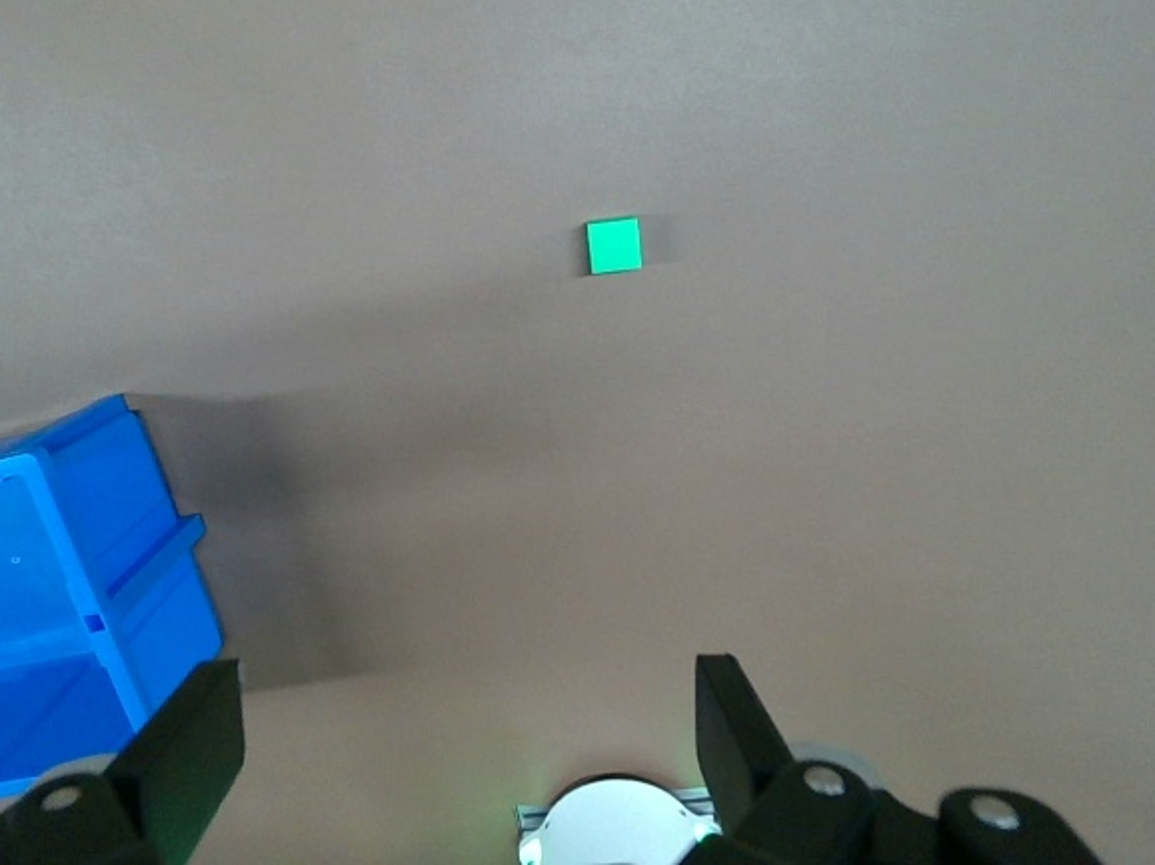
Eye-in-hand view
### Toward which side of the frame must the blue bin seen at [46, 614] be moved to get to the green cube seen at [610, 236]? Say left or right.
right

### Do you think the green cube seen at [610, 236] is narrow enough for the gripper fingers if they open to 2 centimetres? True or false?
false

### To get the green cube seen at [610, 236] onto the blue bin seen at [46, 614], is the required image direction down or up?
down

